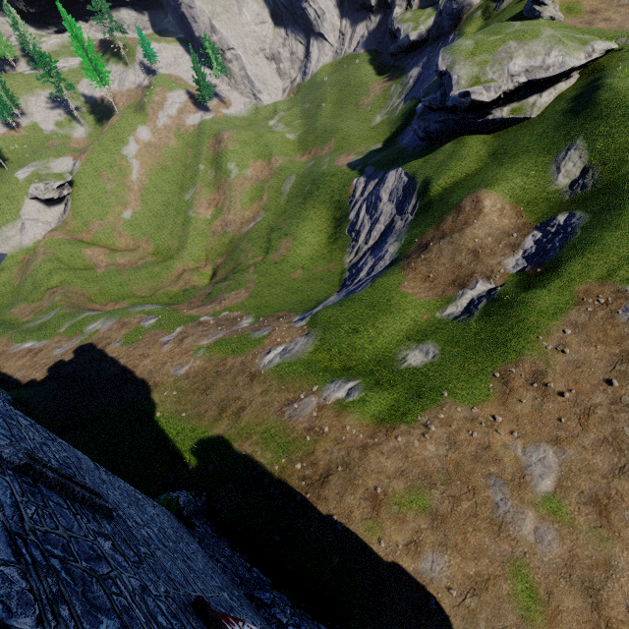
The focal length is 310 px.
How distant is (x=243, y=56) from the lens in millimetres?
65688

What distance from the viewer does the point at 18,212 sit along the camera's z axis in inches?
2109

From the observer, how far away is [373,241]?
35.3 m

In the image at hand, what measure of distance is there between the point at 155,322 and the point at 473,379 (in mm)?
29093

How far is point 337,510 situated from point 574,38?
41.3 m

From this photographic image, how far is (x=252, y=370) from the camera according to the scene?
75.8 feet

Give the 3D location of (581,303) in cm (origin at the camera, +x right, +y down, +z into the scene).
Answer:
(1424, -60, 1678)

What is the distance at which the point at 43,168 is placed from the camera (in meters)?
57.8

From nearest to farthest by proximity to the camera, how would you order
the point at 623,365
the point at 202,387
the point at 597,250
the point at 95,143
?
the point at 623,365, the point at 597,250, the point at 202,387, the point at 95,143

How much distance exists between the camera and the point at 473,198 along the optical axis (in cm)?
2586

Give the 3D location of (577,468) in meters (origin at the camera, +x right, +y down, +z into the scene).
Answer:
(10.74, 6.29, 12.85)

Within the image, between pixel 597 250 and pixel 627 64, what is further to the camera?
pixel 627 64

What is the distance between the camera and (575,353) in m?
15.4

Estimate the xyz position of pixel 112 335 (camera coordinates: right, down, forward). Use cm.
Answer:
(-2020, 211, 3145)

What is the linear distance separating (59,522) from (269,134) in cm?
6682

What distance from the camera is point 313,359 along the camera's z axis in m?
23.0

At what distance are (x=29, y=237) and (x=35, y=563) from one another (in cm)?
6846

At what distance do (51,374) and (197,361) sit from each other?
48.4ft

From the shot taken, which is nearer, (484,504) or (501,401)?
(484,504)

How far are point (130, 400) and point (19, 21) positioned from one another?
8803 centimetres

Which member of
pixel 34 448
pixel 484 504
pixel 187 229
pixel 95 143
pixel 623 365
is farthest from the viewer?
pixel 95 143

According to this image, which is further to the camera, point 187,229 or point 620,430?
point 187,229

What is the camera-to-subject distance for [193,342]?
27.9 m
